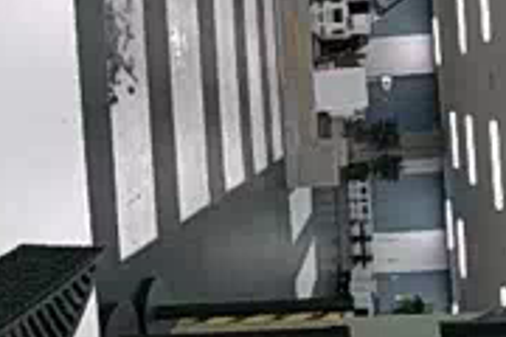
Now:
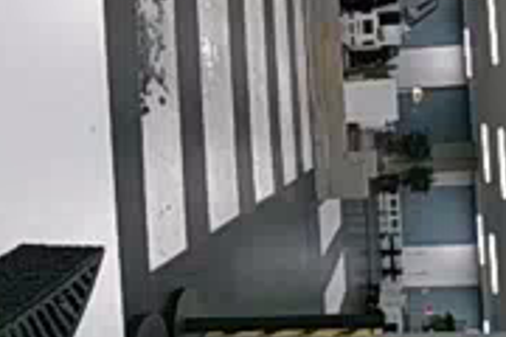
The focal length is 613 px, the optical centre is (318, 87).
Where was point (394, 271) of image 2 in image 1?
[365, 257]
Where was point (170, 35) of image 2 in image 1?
[138, 24]
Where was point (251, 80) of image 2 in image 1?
[221, 68]
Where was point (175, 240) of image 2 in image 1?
[145, 228]
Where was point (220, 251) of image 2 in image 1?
[190, 239]
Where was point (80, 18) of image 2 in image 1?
[52, 12]
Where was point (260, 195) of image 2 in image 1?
[229, 183]
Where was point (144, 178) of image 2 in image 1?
[114, 167]
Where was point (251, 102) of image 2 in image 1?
[221, 91]
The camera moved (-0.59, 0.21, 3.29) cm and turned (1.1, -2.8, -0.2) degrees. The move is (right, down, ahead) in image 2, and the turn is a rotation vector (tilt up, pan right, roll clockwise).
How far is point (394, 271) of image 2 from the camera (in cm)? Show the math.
Match in image 1: (365, 257)
Lens distortion: small
Corrected for the turn = (365, 257) rotated by (-1.1, 2.8, 0.2) degrees = (395, 271)
Disparity in x = 395 - 394 = 1 px, too small to triangulate
Estimated depth ~ 1253.2 cm
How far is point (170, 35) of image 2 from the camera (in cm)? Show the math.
Match in image 1: (138, 24)
Lens distortion: small
Corrected for the turn = (138, 24) rotated by (-1.1, 2.8, 0.2) degrees = (171, 36)
Disparity in x = 171 - 170 = 1 px, too small to triangulate
Estimated depth ~ 275.5 cm
